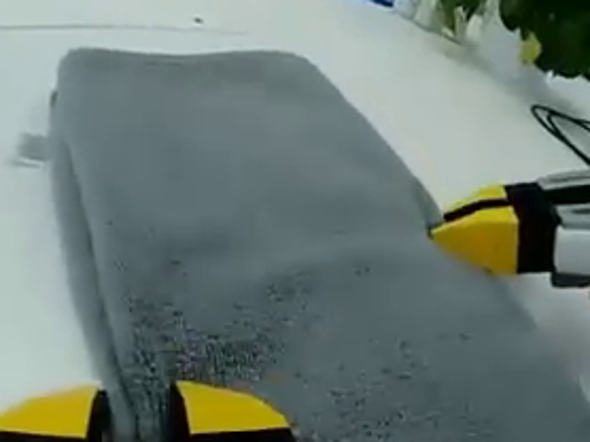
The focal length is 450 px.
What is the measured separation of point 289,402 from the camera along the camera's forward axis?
0.410ft

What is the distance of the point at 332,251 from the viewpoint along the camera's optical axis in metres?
0.175

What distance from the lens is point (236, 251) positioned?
0.158 m

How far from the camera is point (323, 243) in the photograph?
0.176m

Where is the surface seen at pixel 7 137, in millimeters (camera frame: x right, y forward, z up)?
(-141, 188, 41)

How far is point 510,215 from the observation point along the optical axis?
201 mm

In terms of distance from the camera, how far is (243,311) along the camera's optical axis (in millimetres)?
142

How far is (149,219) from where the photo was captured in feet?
0.502

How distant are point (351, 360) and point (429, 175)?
0.614ft

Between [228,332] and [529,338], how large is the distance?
0.456 ft

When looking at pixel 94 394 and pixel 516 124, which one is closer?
pixel 94 394

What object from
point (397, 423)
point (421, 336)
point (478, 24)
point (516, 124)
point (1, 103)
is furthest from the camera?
point (478, 24)

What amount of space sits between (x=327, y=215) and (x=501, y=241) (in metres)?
0.090

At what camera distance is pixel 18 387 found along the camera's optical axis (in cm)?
11.0

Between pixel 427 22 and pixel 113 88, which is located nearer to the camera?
pixel 113 88

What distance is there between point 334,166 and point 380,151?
0.044 meters

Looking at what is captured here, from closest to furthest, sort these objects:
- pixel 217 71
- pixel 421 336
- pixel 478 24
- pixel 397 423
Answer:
pixel 397 423 → pixel 421 336 → pixel 217 71 → pixel 478 24

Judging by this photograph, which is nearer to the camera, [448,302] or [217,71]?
[448,302]

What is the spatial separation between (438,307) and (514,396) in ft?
0.167

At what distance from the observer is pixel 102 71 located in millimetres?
208

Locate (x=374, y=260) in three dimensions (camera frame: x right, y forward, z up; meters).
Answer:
(0.033, 0.181, -0.016)

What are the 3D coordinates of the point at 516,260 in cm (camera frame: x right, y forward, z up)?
(11.1, 20.2, -2.0)
